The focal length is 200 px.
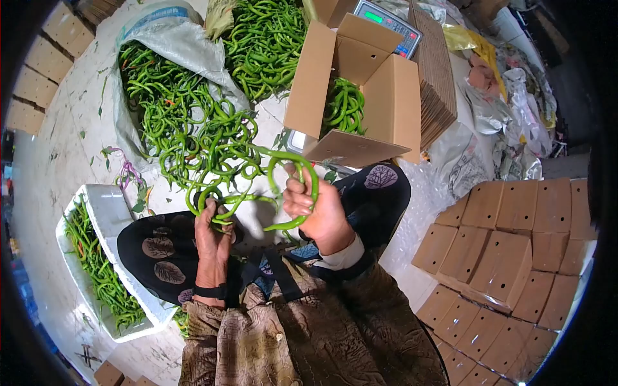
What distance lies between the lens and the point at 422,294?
2.774 ft

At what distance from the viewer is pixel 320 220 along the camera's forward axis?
0.291 m

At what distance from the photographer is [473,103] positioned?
3.095ft

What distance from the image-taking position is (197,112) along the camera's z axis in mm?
687

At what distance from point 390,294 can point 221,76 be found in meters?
0.734

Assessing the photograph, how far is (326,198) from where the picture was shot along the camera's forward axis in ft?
0.945

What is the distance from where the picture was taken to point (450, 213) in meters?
0.775

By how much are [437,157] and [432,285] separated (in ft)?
2.437

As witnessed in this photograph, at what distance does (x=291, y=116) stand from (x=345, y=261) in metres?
0.285

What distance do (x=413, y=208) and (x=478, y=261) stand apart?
15.57 inches

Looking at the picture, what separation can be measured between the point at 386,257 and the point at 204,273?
28.39 inches

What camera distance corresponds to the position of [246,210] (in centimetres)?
70.7

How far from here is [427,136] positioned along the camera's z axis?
657mm

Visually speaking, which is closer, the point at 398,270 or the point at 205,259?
the point at 205,259

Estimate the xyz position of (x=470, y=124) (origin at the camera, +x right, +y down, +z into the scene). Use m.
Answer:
(1.154, -0.393, 0.948)

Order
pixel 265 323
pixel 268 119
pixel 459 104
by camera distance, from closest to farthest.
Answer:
pixel 265 323
pixel 268 119
pixel 459 104

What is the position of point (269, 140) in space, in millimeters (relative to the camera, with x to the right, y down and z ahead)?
(-123, -156, 731)

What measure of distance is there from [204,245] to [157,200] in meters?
0.523

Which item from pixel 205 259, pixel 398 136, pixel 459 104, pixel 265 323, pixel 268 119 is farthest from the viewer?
pixel 459 104

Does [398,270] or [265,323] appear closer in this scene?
[265,323]

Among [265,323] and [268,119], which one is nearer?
[265,323]

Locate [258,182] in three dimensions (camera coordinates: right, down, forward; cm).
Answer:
(-16.0, 0.1, 72.1)

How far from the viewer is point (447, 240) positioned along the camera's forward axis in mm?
691
